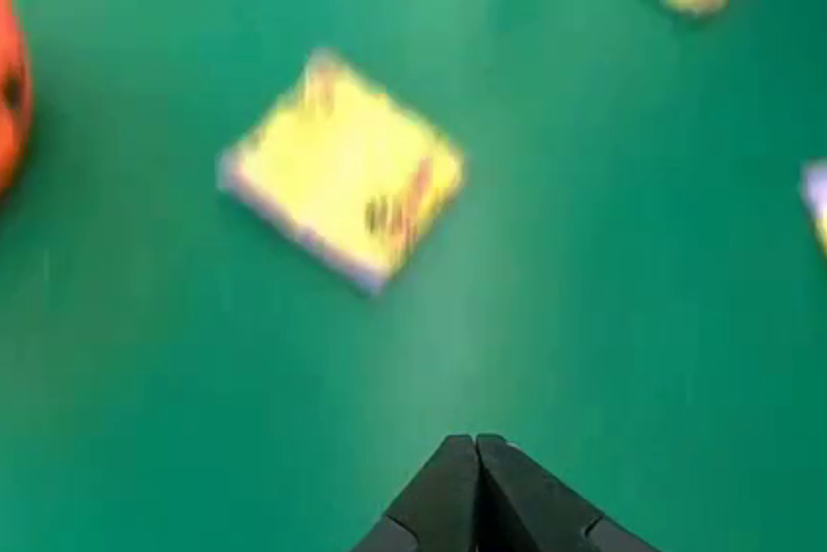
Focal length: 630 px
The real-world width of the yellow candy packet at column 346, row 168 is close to 9 centimetres.
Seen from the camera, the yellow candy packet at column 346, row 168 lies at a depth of 27 centimetres.
